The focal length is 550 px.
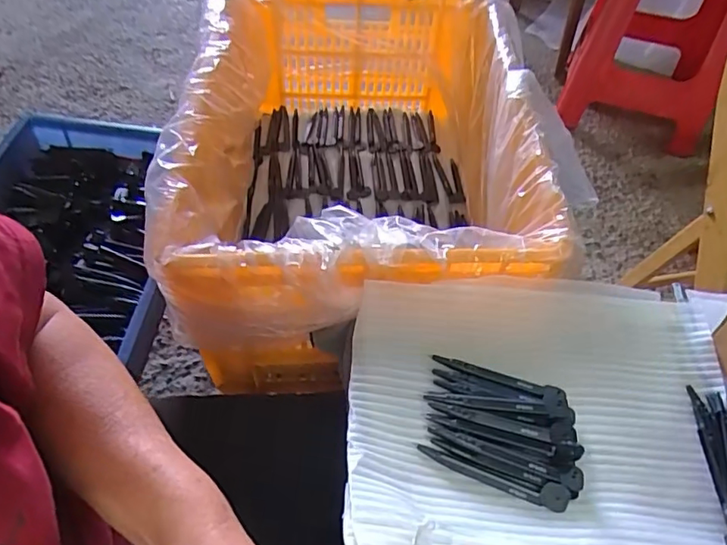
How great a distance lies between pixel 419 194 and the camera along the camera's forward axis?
73.7 cm

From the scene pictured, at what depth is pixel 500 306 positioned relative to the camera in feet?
1.426

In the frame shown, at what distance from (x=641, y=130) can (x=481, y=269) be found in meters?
1.060

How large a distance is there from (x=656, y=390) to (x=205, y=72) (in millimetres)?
485

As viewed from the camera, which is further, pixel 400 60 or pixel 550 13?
pixel 550 13

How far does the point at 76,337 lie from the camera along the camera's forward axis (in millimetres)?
336

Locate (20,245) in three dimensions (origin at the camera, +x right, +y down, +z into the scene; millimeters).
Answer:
(-198, -16, 316)

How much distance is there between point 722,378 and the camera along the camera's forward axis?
0.405m

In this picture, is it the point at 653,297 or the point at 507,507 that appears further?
the point at 653,297

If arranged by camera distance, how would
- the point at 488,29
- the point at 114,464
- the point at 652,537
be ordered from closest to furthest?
1. the point at 114,464
2. the point at 652,537
3. the point at 488,29

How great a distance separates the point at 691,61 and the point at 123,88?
1.426 metres

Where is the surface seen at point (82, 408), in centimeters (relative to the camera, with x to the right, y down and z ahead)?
(-15.4, 7.4, 30.3)

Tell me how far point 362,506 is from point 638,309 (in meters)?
0.268

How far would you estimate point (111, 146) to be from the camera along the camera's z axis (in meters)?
0.773

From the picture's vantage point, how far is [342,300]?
43.5cm

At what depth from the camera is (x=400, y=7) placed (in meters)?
0.667

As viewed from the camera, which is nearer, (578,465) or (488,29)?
(578,465)

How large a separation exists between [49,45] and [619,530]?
5.059 feet

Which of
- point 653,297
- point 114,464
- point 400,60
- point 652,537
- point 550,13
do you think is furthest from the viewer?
point 550,13

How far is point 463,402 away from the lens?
1.268ft

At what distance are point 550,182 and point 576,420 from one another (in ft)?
0.676

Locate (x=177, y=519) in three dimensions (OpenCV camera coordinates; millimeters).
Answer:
(-91, 121, 273)

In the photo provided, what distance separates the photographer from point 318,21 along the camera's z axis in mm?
682
